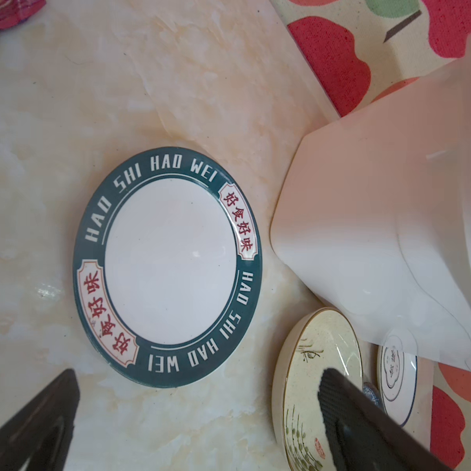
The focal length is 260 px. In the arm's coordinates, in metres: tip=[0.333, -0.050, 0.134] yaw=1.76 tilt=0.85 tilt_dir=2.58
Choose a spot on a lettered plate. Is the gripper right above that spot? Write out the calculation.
Lettered plate: pixel (168, 254)
Going straight down, the gripper lands at: (104, 326)
Error right in the picture ≈ 0.054 m
Error up in the picture ≈ 0.048 m
Picture right, in the arm's axes = (cos(yaw), sin(yaw)) = (cos(1.76), sin(1.76)) = (-0.188, 0.982)
Picture up, in the arm's axes = (-sin(yaw), cos(yaw)) = (-0.982, -0.188)
Move = error right × picture right + error up × picture up = 0.054 × (-0.188, 0.982) + 0.048 × (-0.982, -0.188) = (-0.057, 0.044) m
New position = tip + move = (0.333, -0.050) + (-0.057, 0.044) = (0.276, -0.006) m
Length of the move = √((-0.057)² + 0.044²) = 0.072 m
Lined up (within 0.02 m)? 0.072 ≥ 0.02, so no
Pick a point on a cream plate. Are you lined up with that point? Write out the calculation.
Cream plate: pixel (320, 345)
Going straight down, the gripper lands at: (104, 326)
Error right in the picture ≈ 0.280 m
Error up in the picture ≈ -0.062 m
Picture right, in the arm's axes = (cos(yaw), sin(yaw)) = (cos(1.76), sin(1.76)) = (-0.188, 0.982)
Picture up, in the arm's axes = (-sin(yaw), cos(yaw)) = (-0.982, -0.188)
Move = error right × picture right + error up × picture up = 0.280 × (-0.188, 0.982) + (-0.062) × (-0.982, -0.188) = (0.008, 0.287) m
New position = tip + move = (0.333, -0.050) + (0.008, 0.287) = (0.341, 0.237) m
Length of the move = √(0.008² + 0.287²) = 0.287 m
Lined up (within 0.02 m)? 0.287 ≥ 0.02, so no
